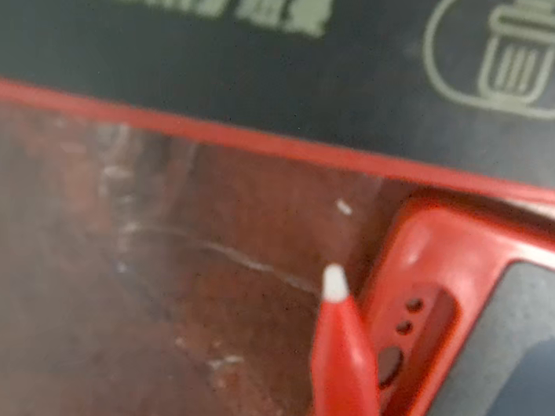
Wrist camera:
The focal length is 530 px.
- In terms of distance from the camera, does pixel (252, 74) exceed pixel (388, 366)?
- No.
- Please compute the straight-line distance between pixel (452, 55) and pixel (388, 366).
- A straight line from pixel (452, 55) to pixel (388, 366) would be 47 mm long.
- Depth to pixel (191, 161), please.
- From the lens, pixel (191, 161) is about 70 mm away.
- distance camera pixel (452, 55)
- The depth at pixel (452, 55) is 56 mm.
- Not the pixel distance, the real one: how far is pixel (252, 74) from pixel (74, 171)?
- The actual distance between pixel (252, 74) and pixel (74, 171) is close to 28 mm.
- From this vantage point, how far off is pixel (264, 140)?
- The distance from the camera to pixel (264, 140) comes out to 62 mm.
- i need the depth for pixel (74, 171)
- From the viewpoint of this photo, pixel (74, 171) is 72 mm away.
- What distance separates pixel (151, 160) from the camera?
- The z-distance from the camera to pixel (151, 160) is 70 mm.
